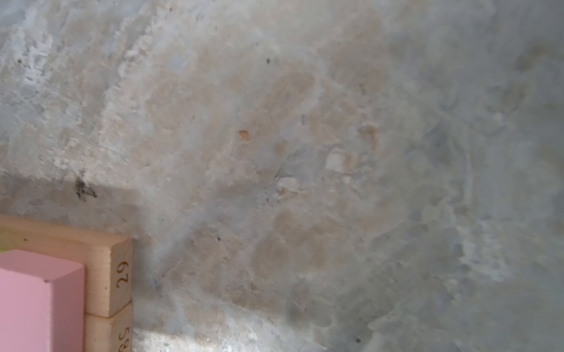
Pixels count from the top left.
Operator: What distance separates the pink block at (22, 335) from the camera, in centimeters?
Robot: 7.3cm
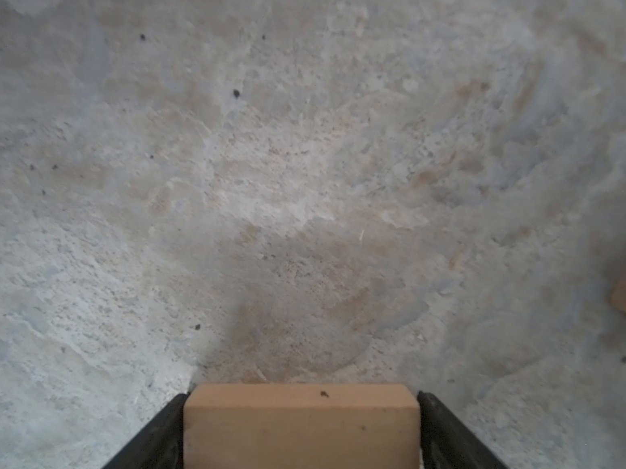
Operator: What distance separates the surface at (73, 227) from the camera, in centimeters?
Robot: 9.6cm
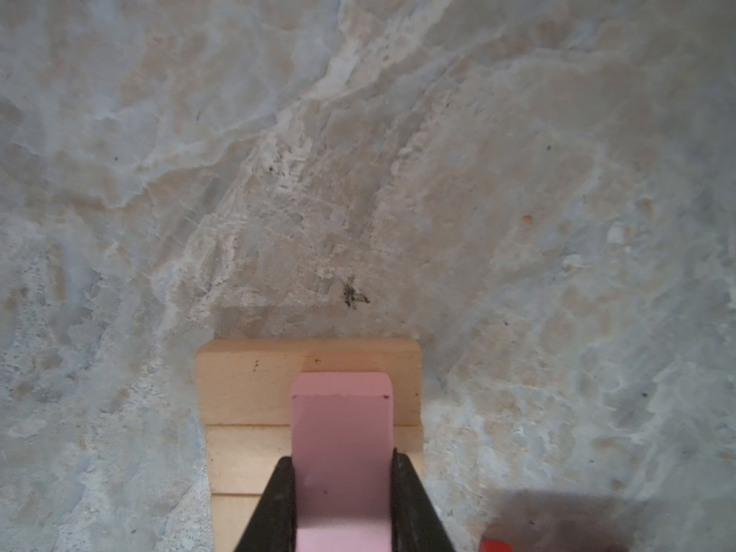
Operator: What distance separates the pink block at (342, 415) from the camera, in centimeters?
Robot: 8.6cm
